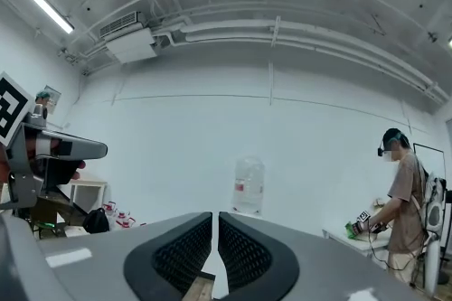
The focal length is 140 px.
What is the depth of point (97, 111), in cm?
215.8
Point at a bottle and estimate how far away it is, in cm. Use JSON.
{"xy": [248, 186], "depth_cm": 106.7}
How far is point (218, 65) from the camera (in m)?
1.79
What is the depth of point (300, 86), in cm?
145.5
